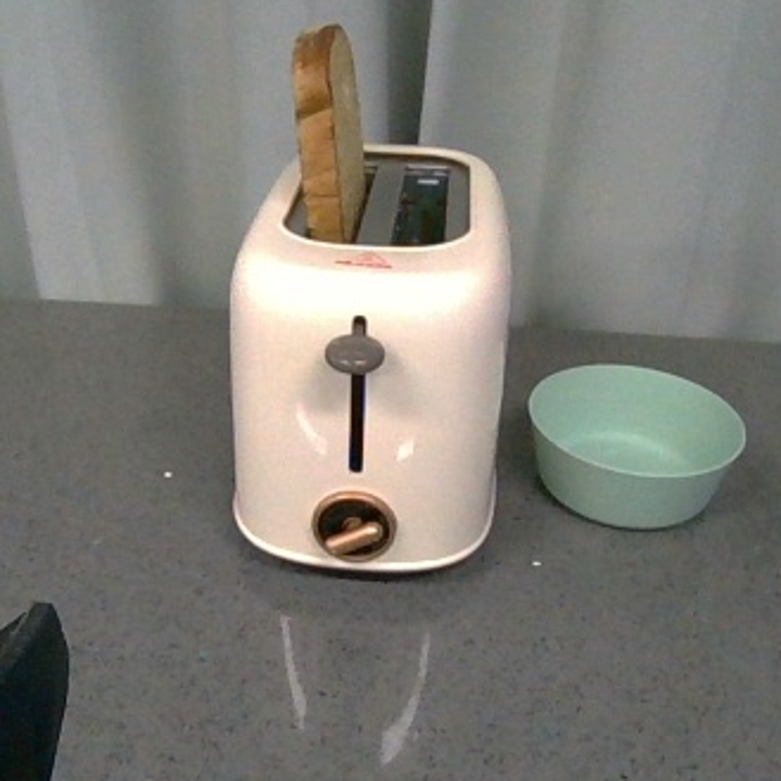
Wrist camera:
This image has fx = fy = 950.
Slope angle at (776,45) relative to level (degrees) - 88°
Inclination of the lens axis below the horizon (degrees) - 28°
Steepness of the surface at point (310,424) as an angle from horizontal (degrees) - 89°
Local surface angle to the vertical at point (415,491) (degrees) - 1°
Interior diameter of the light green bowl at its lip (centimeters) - 11.8 centimeters
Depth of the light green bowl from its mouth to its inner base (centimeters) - 4.2 centimeters
